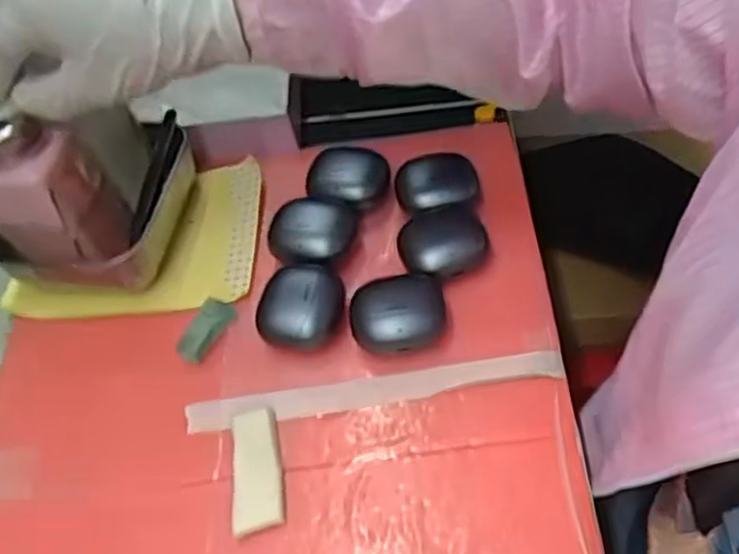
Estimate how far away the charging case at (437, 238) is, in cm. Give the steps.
Edge pixels: (397, 242), (490, 242)
Physical span ≈ 6.1 cm
Span in pixels = 490 − 397 = 93 px
Focal length ≈ 700 px
Distance = focal length × physical span ÷ span in pixels = 700 × 6.1 ÷ 93 = 45.9 cm
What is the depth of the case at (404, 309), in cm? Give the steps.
Edge pixels: (348, 315), (447, 315)
Physical span ≈ 6.0 cm
Span in pixels = 447 − 348 = 99 px
Distance = focal length × physical span ÷ span in pixels = 700 × 6.0 ÷ 99 = 42.4 cm
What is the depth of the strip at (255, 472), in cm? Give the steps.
Edge pixels: (258, 408), (257, 533)
Physical span ≈ 6.8 cm
Span in pixels = √((258 − 257)² + (533 − 408)²) = 125 px
Distance = focal length × physical span ÷ span in pixels = 700 × 6.8 ÷ 125 = 38.1 cm
